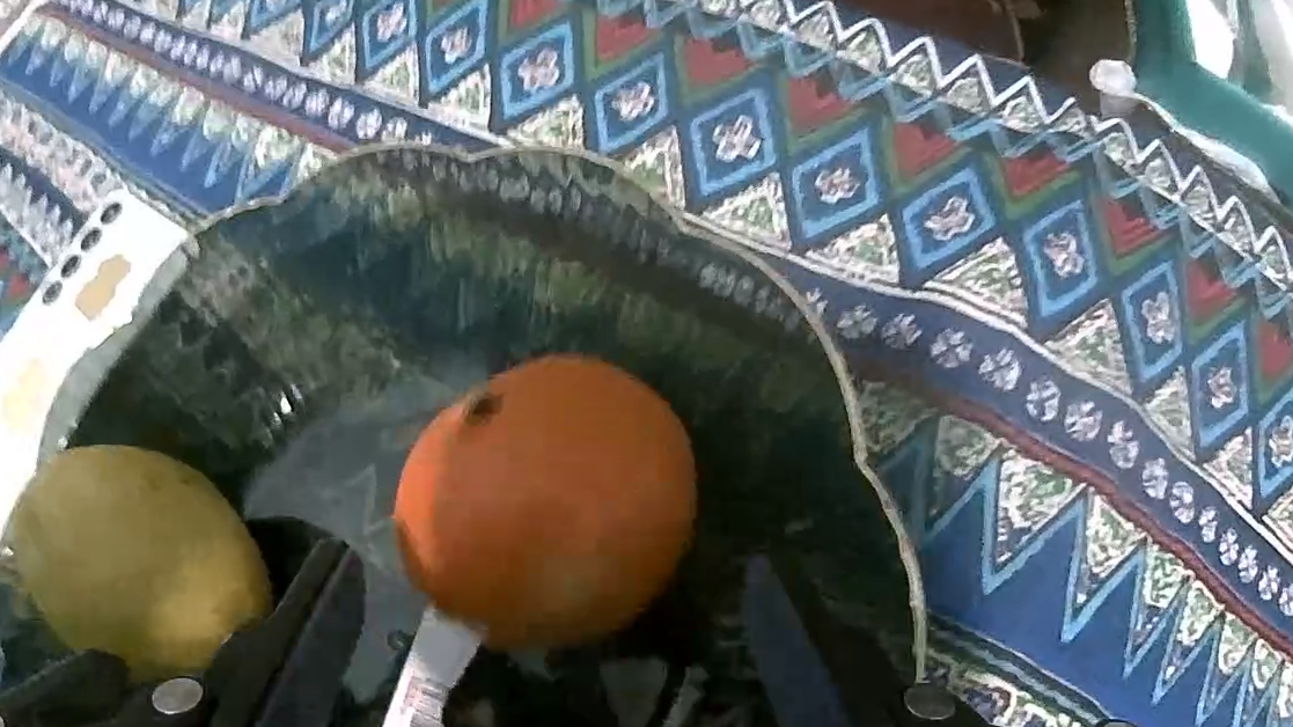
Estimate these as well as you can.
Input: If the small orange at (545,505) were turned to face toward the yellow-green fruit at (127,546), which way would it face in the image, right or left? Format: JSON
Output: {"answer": "left"}
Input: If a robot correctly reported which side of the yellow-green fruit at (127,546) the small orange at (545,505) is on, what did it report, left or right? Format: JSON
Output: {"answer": "right"}
